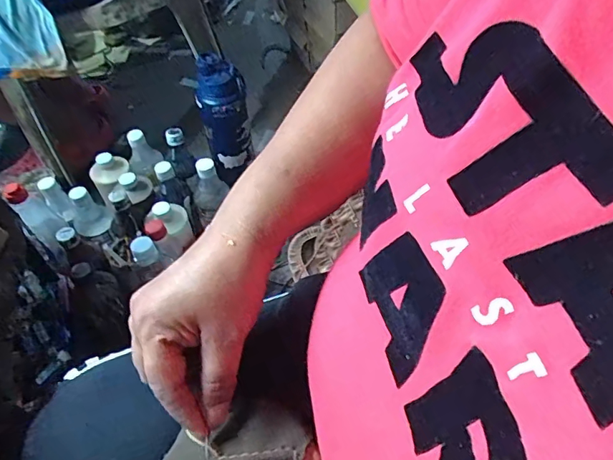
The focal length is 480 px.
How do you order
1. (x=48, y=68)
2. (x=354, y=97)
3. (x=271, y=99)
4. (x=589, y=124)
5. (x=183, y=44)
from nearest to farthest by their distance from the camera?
1. (x=589, y=124)
2. (x=354, y=97)
3. (x=48, y=68)
4. (x=271, y=99)
5. (x=183, y=44)

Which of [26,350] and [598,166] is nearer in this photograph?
[598,166]

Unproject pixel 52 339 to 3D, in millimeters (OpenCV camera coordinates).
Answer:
(-400, 173, 756)

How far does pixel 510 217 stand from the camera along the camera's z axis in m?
0.16

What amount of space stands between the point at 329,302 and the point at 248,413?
91 mm

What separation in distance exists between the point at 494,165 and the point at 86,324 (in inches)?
30.72

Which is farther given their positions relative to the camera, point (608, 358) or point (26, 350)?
point (26, 350)

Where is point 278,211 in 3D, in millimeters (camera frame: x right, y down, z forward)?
(-17, -11, 300)

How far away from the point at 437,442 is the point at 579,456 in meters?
0.06

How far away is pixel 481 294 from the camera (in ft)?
0.53

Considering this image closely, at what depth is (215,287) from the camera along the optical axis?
0.905 feet

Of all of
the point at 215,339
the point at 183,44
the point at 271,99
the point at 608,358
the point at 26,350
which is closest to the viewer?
the point at 608,358

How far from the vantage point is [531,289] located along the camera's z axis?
0.15 m

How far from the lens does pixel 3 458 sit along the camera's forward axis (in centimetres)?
70.7

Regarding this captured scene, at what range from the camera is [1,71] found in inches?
30.86

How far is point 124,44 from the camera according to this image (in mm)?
1409

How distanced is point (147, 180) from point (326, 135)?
0.66 m

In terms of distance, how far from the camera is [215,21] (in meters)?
1.47

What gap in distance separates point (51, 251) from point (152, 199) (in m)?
0.19

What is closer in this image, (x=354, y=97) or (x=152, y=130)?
(x=354, y=97)

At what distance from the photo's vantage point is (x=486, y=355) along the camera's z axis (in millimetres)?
155

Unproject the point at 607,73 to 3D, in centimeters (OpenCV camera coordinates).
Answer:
(9.3, -4.8, 14.8)

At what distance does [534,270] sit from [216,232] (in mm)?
194
